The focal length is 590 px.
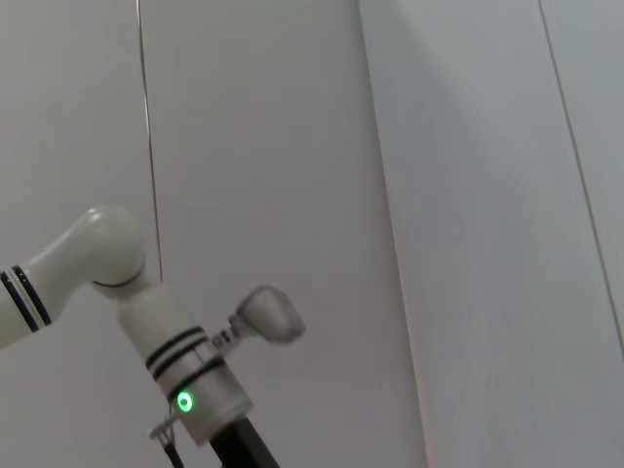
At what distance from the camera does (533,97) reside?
68.6 centimetres

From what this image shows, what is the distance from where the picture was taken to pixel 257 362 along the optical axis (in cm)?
87.6

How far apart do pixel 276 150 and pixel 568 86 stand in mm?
440

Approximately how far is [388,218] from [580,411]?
42.7 centimetres

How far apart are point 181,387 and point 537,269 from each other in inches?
16.33

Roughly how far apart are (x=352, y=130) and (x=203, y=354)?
54.2 cm

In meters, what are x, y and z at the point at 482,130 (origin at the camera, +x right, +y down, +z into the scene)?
(0.209, -0.135, 0.760)

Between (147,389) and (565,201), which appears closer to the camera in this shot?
(565,201)

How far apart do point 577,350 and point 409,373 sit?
1.130 ft

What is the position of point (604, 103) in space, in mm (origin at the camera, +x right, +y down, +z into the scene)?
(290, -134, 604)

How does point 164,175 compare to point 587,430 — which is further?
point 164,175

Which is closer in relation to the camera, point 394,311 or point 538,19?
point 538,19

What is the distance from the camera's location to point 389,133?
37.15 inches

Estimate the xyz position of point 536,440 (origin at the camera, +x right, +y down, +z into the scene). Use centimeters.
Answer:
(25.1, 23.6, 68.7)

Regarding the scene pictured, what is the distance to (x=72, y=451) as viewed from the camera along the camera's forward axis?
2.579 ft

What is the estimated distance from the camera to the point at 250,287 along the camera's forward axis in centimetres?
88.7

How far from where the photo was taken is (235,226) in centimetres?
89.3

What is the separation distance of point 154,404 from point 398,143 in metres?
0.526

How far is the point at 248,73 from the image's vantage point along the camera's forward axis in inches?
36.52

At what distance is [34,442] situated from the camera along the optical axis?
0.773 m

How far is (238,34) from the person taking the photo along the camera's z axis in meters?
0.931
